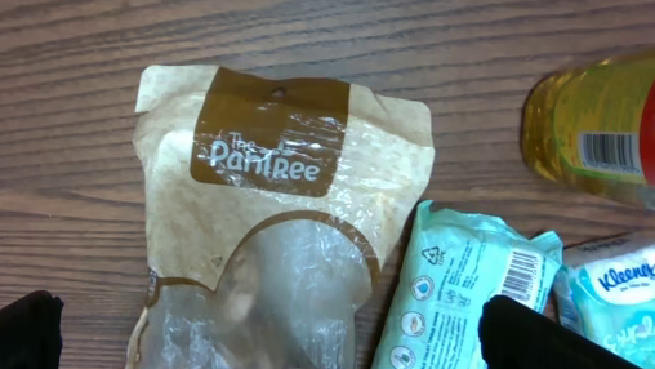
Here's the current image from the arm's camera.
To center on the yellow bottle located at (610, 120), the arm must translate right.
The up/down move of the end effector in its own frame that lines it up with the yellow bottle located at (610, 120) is 0.02 m up.
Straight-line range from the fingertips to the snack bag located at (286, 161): 0.11 m.
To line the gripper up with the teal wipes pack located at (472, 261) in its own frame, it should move 0.10 m to the right and 0.06 m down.
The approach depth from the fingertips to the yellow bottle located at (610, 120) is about 0.09 m.
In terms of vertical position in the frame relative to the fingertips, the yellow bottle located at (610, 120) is further up.
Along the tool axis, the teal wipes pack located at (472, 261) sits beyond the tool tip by 0.10 m.
